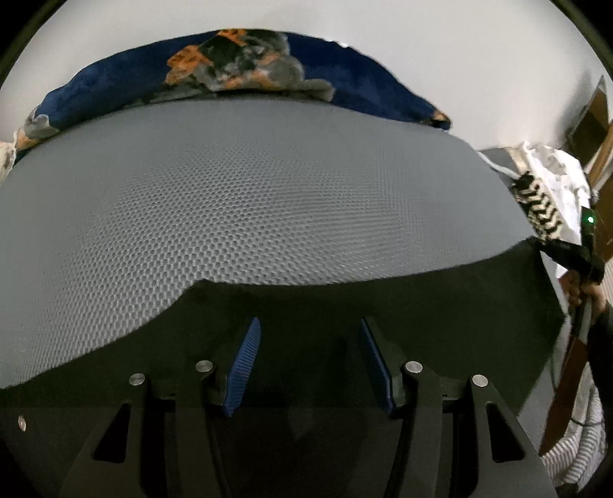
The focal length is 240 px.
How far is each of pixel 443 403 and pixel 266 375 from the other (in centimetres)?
9.2

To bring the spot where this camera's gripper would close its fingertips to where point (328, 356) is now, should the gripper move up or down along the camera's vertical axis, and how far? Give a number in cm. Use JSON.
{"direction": "down", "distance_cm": 2.3}

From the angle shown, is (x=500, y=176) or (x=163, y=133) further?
(x=500, y=176)

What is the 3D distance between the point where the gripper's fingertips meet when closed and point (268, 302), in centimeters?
2.8

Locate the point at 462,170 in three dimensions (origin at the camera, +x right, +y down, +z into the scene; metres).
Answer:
(0.314, -0.179, 0.381)

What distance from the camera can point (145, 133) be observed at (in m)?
0.224

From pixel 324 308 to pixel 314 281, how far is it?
0.103 ft

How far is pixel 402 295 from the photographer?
17.3 cm

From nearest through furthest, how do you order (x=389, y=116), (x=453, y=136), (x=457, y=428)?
(x=457, y=428) → (x=389, y=116) → (x=453, y=136)

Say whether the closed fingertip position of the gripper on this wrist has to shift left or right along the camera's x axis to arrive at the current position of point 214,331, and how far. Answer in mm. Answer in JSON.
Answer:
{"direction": "left", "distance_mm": 54}

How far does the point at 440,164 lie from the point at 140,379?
0.477 metres

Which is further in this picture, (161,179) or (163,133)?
(163,133)

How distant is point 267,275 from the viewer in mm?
171

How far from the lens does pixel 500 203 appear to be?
37.1cm

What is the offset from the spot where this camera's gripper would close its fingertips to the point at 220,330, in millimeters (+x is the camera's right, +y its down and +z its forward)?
(-50, 7, -4)

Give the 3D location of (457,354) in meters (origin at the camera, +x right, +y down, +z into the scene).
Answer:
(0.122, 0.078, 0.153)

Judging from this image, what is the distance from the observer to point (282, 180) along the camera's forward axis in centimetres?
22.6

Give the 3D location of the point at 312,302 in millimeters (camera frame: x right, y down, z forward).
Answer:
(3, 28, 151)

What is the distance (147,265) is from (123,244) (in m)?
0.034

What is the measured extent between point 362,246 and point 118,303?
206mm

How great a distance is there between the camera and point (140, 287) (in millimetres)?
140

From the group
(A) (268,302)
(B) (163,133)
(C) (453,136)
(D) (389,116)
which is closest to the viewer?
(A) (268,302)

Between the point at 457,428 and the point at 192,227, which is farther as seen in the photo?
the point at 192,227

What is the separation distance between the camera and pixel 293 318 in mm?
142

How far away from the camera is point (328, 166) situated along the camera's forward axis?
25.7 cm

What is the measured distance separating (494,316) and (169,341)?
28.2cm

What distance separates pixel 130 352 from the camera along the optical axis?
0.344ft
